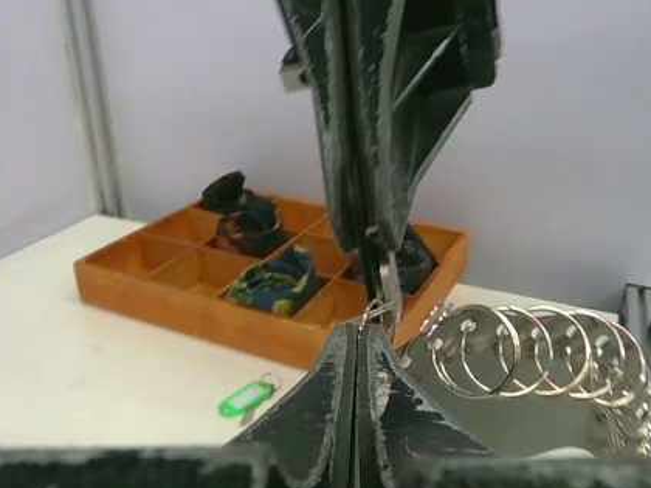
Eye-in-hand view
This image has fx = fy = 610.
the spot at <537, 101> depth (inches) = 25.3
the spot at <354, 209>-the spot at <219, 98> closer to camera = spot at <354, 209>
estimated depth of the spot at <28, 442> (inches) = 18.4
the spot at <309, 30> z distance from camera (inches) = 6.3
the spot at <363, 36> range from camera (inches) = 6.1
